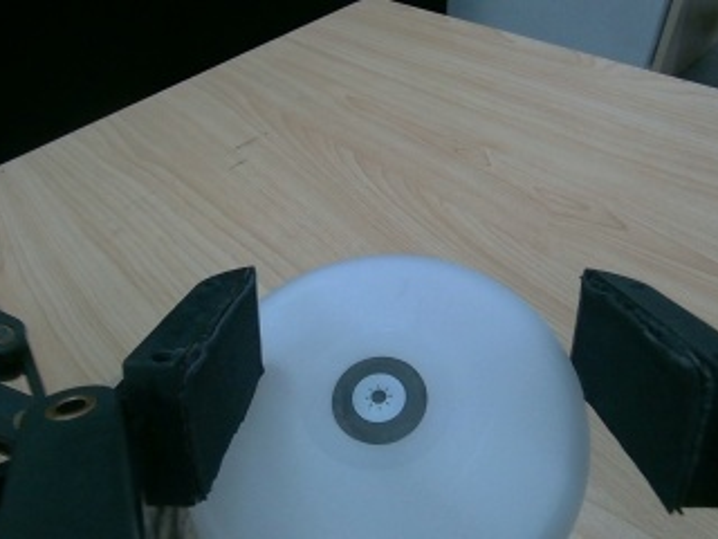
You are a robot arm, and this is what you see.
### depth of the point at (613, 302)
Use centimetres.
Estimated at 8.4 centimetres.

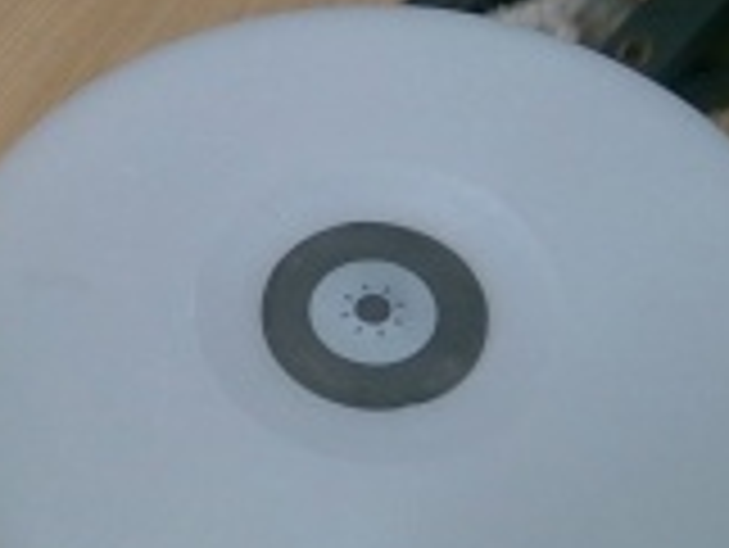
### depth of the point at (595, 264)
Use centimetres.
Estimated at 8.2 centimetres.

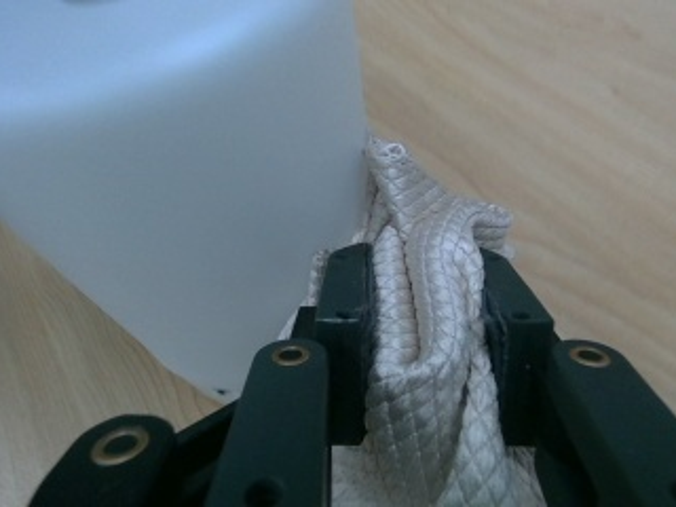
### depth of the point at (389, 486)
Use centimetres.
Estimated at 7.9 centimetres.

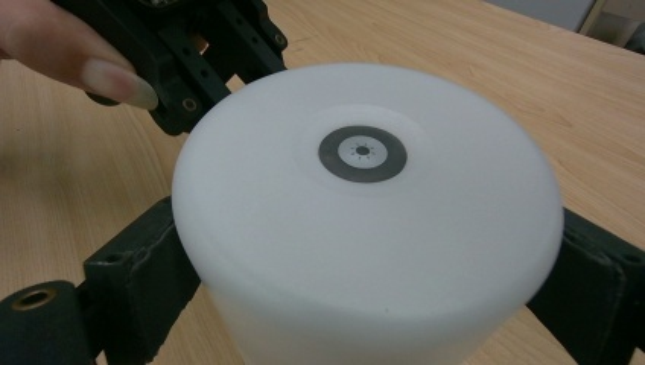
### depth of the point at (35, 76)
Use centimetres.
Estimated at 33.2 centimetres.

